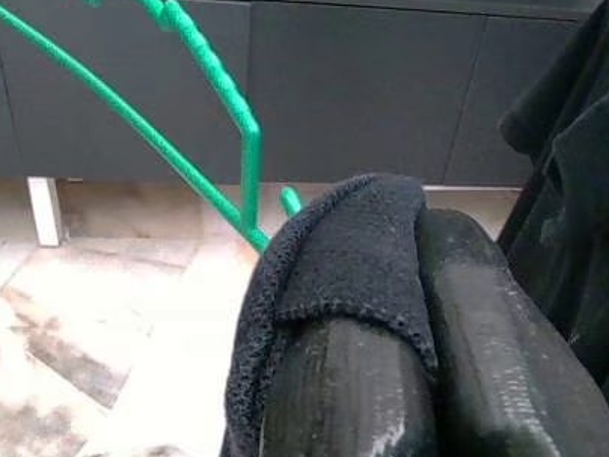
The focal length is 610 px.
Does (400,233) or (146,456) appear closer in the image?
(400,233)

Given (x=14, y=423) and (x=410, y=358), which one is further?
(x=14, y=423)

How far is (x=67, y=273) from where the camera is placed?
1.152 m

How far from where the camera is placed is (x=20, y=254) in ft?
3.885

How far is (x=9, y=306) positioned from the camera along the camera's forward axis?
1070mm

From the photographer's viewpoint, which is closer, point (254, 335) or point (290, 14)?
point (254, 335)

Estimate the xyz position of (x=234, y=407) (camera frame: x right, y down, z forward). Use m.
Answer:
(-0.008, 0.020, 0.069)

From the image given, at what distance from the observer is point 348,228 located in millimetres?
78

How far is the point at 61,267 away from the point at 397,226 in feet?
3.894

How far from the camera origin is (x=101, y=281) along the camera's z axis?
1.147 metres

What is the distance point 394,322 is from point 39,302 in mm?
1139

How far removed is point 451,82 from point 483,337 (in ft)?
3.332

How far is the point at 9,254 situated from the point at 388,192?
1237 mm

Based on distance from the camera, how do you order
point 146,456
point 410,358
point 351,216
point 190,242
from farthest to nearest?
point 190,242, point 146,456, point 351,216, point 410,358

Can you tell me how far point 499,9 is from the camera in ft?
3.171

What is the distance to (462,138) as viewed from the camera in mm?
1090

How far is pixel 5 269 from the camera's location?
114.5cm

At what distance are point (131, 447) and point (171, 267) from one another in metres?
0.400

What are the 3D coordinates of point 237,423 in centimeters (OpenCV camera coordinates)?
(-0.7, 2.2, 6.9)

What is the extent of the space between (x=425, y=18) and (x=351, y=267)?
3.121 feet

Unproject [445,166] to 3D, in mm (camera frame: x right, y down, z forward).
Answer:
(258, -114, 1122)

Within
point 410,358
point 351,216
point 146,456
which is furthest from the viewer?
point 146,456

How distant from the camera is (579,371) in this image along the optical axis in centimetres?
6.2
